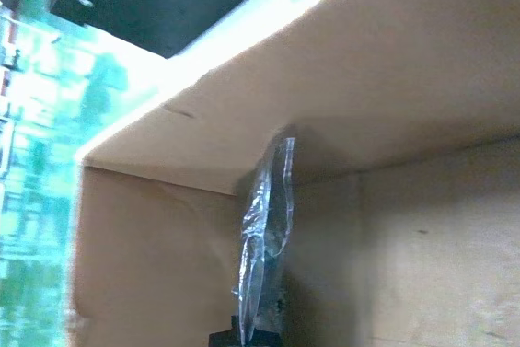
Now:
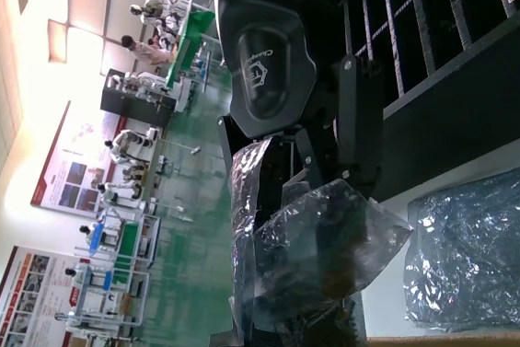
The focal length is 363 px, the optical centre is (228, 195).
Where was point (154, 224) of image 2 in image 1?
[6, 128]
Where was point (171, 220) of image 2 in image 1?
[29, 124]
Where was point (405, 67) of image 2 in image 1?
out of view
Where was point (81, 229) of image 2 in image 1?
out of view
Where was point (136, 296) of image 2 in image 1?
out of view
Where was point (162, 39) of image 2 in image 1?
out of view
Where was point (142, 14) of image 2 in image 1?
out of view
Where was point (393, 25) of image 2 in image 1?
out of view
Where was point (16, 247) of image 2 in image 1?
out of view
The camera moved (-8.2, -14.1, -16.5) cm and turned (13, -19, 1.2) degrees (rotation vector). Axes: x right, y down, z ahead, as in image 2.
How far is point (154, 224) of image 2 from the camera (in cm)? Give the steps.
In image 1: (6, 128)
Lens distortion: small
Without the rotation = (6, 128) rotated by (-13, 19, -1.2) degrees = (150, 218)
Shift in y = 218 - 224 = -6 px, too small to triangulate
Depth by eye ≈ 694.0 cm
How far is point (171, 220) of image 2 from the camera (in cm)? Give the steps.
In image 1: (29, 124)
Lens distortion: small
Without the rotation = (29, 124) rotated by (-13, 19, -1.2) degrees = (167, 214)
Shift in y = 214 - 220 = -6 px, too small to triangulate
Depth by eye ≈ 601.6 cm
